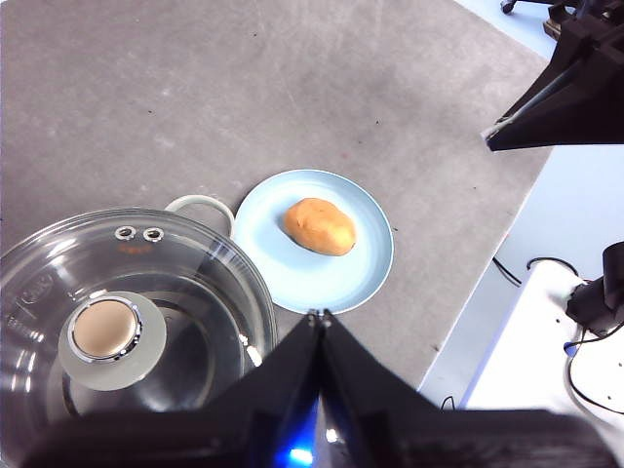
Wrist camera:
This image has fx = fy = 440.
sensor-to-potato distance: 52 cm
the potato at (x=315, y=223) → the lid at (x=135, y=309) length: 25 cm
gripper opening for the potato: 6 cm
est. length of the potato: 9 cm
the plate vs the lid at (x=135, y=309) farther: the plate
